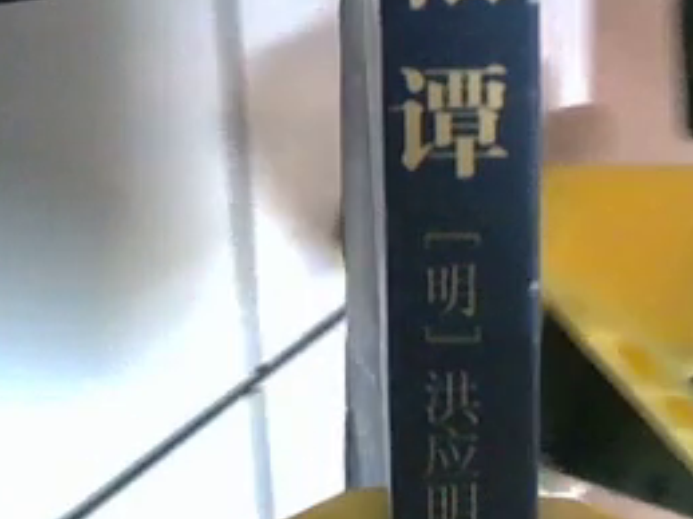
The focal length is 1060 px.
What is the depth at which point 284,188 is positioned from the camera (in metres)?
0.265

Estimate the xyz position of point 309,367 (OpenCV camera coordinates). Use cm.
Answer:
(-0.9, 2.8, 28.5)

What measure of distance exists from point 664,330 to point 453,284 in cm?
10.2

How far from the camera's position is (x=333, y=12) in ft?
0.900

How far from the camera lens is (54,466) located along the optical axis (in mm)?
205

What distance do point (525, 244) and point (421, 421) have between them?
0.011 m

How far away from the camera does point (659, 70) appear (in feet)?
1.771

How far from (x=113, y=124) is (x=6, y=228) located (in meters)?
0.031

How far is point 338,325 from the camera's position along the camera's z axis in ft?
0.978

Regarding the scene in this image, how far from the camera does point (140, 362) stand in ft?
0.732

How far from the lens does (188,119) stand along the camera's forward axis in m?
0.227

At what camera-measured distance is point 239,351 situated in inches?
10.05

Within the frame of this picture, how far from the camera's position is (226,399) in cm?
25.3

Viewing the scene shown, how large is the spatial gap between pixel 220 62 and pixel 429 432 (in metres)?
0.186

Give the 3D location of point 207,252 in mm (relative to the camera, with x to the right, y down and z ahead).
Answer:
(-30, -2, 239)

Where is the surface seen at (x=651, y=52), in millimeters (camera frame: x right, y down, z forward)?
(159, -108, 535)
